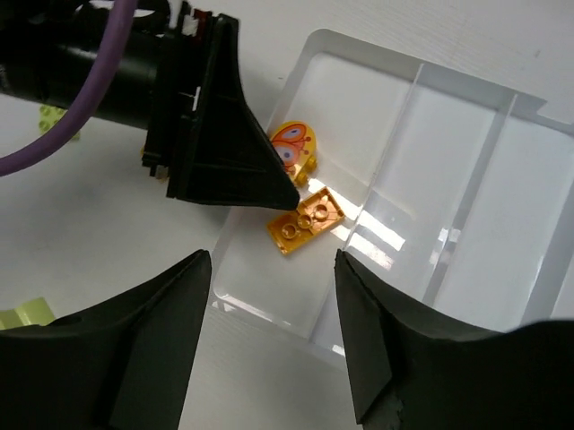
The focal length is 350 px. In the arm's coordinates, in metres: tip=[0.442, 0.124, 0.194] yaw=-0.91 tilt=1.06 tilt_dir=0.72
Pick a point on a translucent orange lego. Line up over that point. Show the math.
Translucent orange lego: at (317, 212)
Spot straight below the gripper: (302, 270)
Offset right in the picture: about 0.017 m
Offset up in the picture: about 0.049 m
Picture right, in the arm's axes = (cos(yaw), sin(yaw)) = (cos(-0.91), sin(-0.91)) = (0.614, -0.790)
Picture up, in the arm's axes = (-sin(yaw), cos(yaw)) = (0.790, 0.614)
Move = offset right * picture right + offset up * picture up = 0.017 * (0.614, -0.790) + 0.049 * (0.790, 0.614) = (0.049, 0.017) m
Target = tip + move = (0.442, 0.124) + (0.049, 0.017) = (0.491, 0.141) m
Distance to move = sqrt(0.049^2 + 0.017^2) = 0.052 m
Already lined up (within 0.02 m)? 0.052 >= 0.02, so no
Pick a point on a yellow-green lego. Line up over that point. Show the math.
Yellow-green lego: at (50, 114)
Spot straight below the gripper: (302, 270)
Offset right in the picture: about -0.253 m
Offset up in the picture: about 0.156 m
Picture right, in the arm's axes = (cos(yaw), sin(yaw)) = (cos(-0.91), sin(-0.91)) = (0.614, -0.790)
Picture up, in the arm's axes = (-sin(yaw), cos(yaw)) = (0.790, 0.614)
Move = offset right * picture right + offset up * picture up = -0.253 * (0.614, -0.790) + 0.156 * (0.790, 0.614) = (-0.032, 0.296) m
Target = tip + move = (0.442, 0.124) + (-0.032, 0.296) = (0.410, 0.420) m
Distance to move = sqrt((-0.032)^2 + 0.296^2) = 0.298 m
Already lined up (within 0.02 m)? 0.298 >= 0.02, so no
